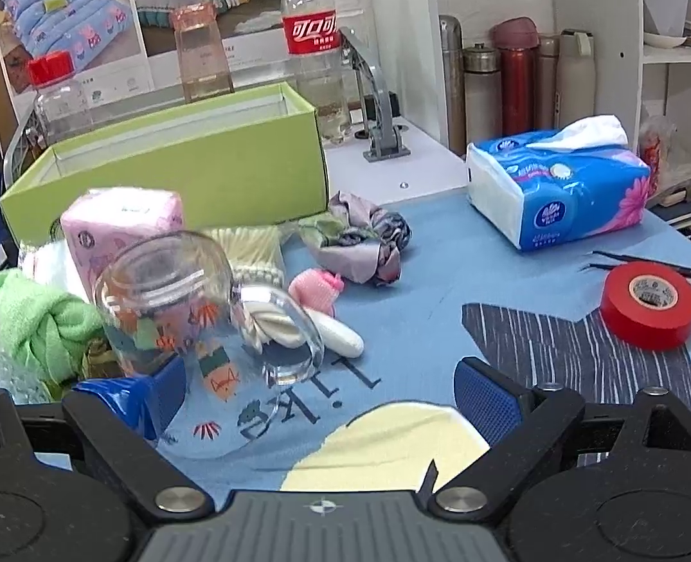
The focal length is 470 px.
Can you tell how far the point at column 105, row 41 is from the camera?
roughly 51.8 centimeters
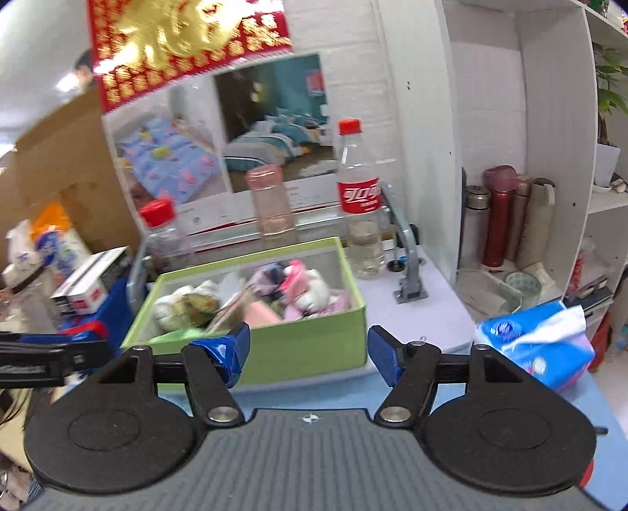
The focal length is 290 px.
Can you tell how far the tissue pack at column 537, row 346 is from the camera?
roughly 22.4 centimeters
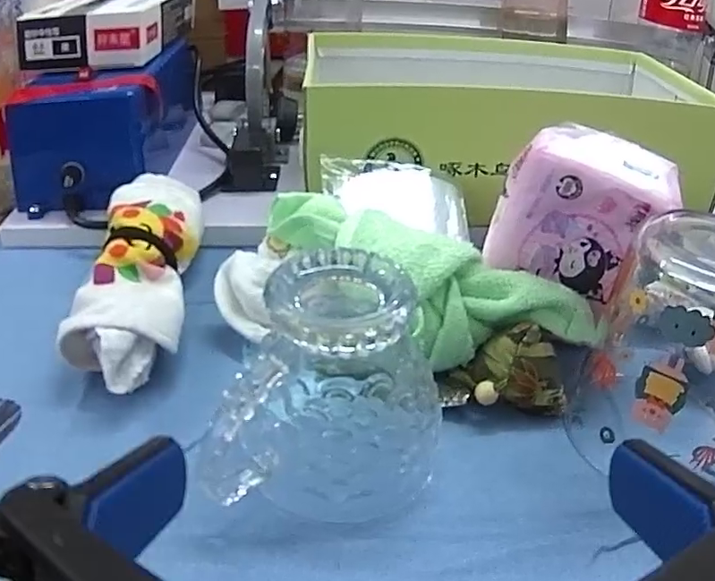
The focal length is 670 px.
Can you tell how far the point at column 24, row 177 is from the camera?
roughly 40.8 centimeters
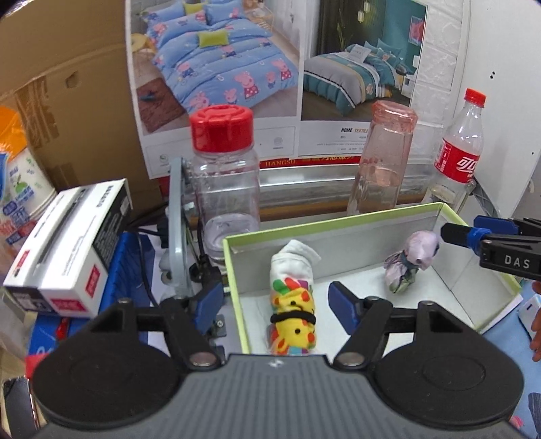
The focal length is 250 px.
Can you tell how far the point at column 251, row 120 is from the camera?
roughly 19.8 centimeters
